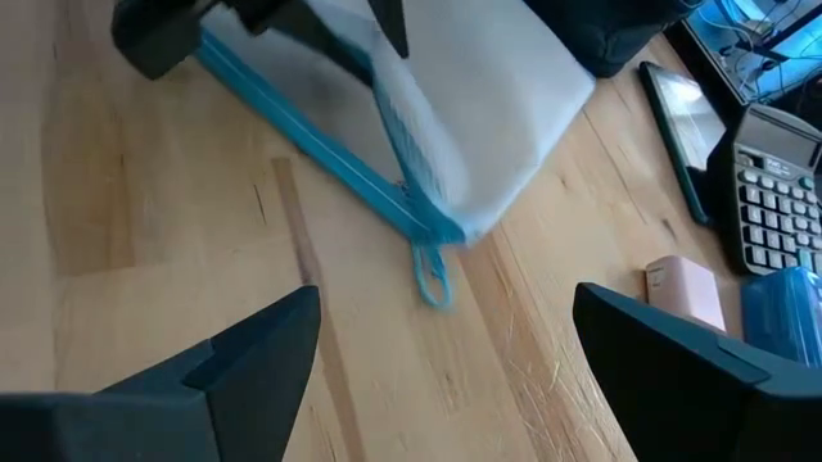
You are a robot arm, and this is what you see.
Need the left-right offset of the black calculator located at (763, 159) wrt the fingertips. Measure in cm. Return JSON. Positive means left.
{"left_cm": -29.3}
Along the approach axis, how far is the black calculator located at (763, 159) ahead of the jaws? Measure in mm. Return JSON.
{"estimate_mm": 262}
